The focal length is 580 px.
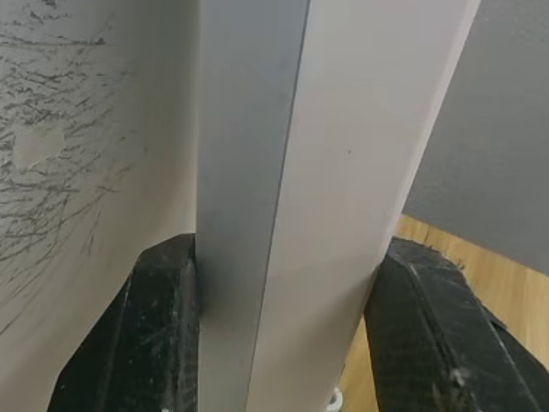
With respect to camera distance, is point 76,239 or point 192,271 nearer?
point 192,271

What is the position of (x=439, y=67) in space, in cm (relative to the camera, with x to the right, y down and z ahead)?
(1.9, -1.6, 6.8)

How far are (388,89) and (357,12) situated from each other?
0.010 m

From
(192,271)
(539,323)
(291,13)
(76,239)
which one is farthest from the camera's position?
(539,323)

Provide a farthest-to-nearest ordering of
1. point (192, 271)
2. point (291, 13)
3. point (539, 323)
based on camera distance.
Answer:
point (539, 323) > point (192, 271) > point (291, 13)

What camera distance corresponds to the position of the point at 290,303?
89 mm

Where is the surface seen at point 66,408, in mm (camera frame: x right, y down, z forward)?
(-23, 22, 62)

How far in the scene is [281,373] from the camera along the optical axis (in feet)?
0.331

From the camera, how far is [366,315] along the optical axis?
0.307 feet

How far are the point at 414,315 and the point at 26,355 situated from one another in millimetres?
78

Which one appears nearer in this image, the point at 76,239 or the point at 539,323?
the point at 76,239

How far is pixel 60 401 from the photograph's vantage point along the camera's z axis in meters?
0.063

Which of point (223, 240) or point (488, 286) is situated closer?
point (223, 240)

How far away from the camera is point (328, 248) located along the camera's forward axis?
0.082 metres

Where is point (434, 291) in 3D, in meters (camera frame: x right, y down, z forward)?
(0.020, 0.011, 0.074)

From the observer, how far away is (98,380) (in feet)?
0.209

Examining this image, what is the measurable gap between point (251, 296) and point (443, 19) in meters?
0.047

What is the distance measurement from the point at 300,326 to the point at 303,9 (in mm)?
50

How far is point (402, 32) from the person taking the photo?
0.065 m

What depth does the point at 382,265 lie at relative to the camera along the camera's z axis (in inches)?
3.41

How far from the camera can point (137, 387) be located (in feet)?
0.205

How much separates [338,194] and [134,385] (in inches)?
1.37

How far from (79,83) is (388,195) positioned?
0.171 feet
